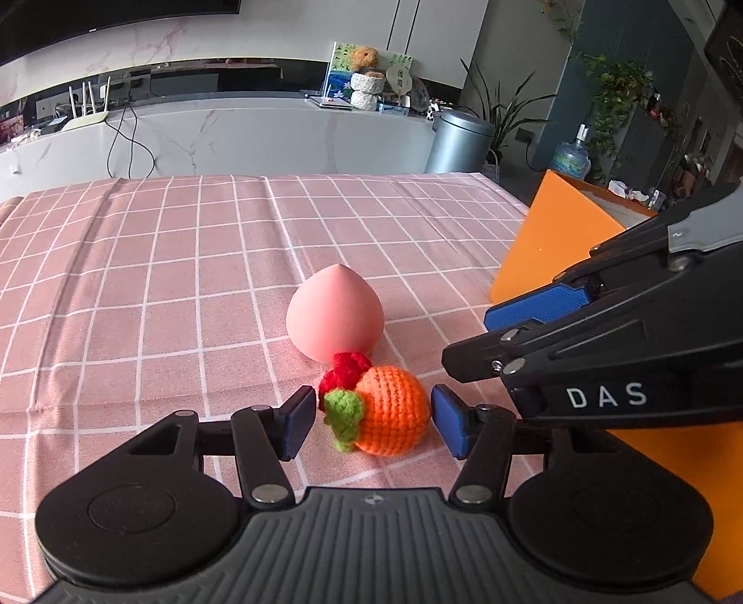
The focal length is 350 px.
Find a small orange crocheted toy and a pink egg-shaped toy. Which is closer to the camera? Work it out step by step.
Small orange crocheted toy: at (377, 410), depth ≈ 14.1 cm
Pink egg-shaped toy: at (336, 313), depth ≈ 17.3 cm
Depths: 14.1 < 17.3
Answer: small orange crocheted toy
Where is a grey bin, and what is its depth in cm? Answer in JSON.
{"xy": [463, 139], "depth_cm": 128.8}
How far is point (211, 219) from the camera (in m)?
0.284
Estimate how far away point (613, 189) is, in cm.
204.1
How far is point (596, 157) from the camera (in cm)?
202.8
